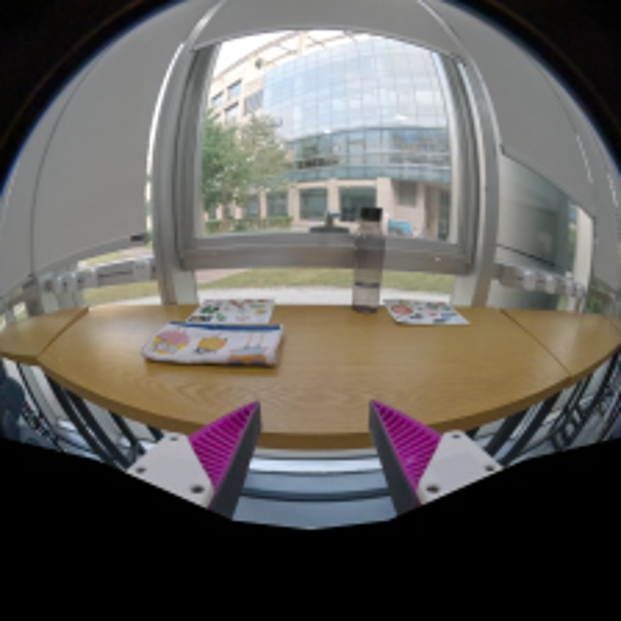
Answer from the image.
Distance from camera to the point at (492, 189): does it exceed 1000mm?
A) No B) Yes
A
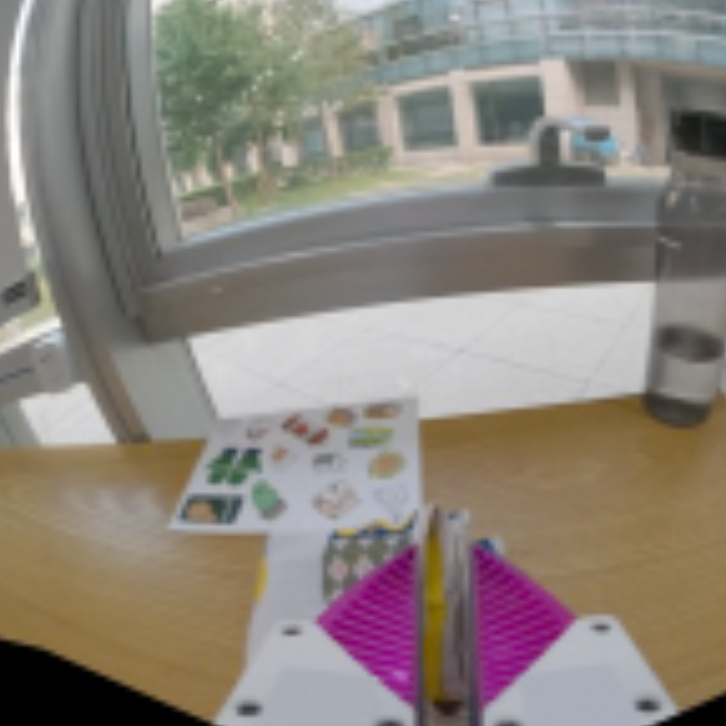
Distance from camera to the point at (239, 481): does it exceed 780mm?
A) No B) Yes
A
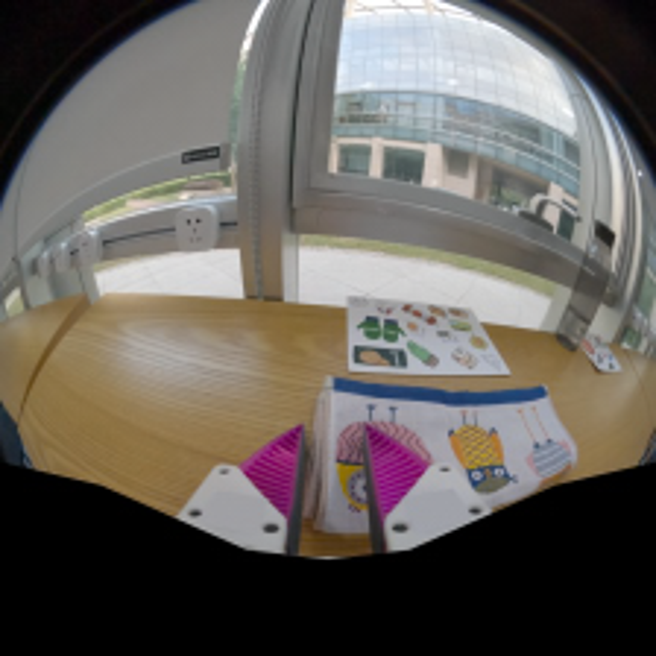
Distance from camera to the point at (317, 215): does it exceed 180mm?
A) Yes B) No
A
